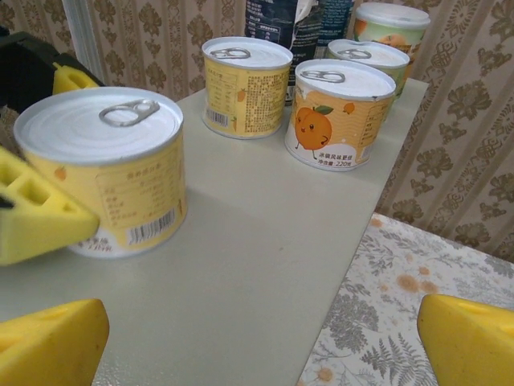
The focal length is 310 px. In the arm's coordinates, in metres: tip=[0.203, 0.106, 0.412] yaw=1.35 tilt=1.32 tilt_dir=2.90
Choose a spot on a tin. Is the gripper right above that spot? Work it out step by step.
Tin: at (106, 144)
Spot straight below the gripper: (250, 379)
Gap right in the image ~ -0.069 m
Gap up in the image ~ 0.072 m
Image right, in the arm's axes = (cos(yaw), sin(yaw)) = (cos(1.35), sin(1.35)) = (0.219, 0.976)
Image up, in the arm's axes = (-sin(yaw), cos(yaw)) = (-0.976, 0.219)
Move = gap right * image right + gap up * image up = -0.069 * (0.219, 0.976) + 0.072 * (-0.976, 0.219) = (-0.085, -0.052) m
Goal = tip + move = (0.203, 0.106) + (-0.085, -0.052) = (0.118, 0.054) m
Distance to move = sqrt((-0.085)**2 + (-0.052)**2) = 0.100 m
Lined up (within 0.02 m)? 0.100 >= 0.02, so no
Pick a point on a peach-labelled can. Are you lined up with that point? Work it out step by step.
Peach-labelled can: at (343, 96)
Spot straight below the gripper: (250, 379)
Gap right in the image ~ 0.055 m
Gap up in the image ~ 0.151 m
Image right, in the arm's axes = (cos(yaw), sin(yaw)) = (cos(1.35), sin(1.35)) = (0.219, 0.976)
Image up, in the arm's axes = (-sin(yaw), cos(yaw)) = (-0.976, 0.219)
Move = gap right * image right + gap up * image up = 0.055 * (0.219, 0.976) + 0.151 * (-0.976, 0.219) = (-0.135, 0.087) m
Goal = tip + move = (0.203, 0.106) + (-0.135, 0.087) = (0.068, 0.193) m
Distance to move = sqrt((-0.135)**2 + 0.087**2) = 0.161 m
Lined up (within 0.02 m)? 0.161 >= 0.02, so no
